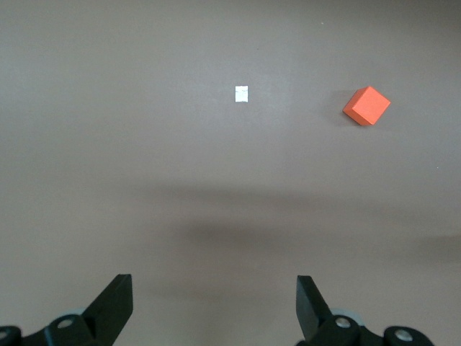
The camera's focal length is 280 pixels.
### width check, the red block near [367, 104] vs 14 centimeters: is it wider
Yes or no?
No

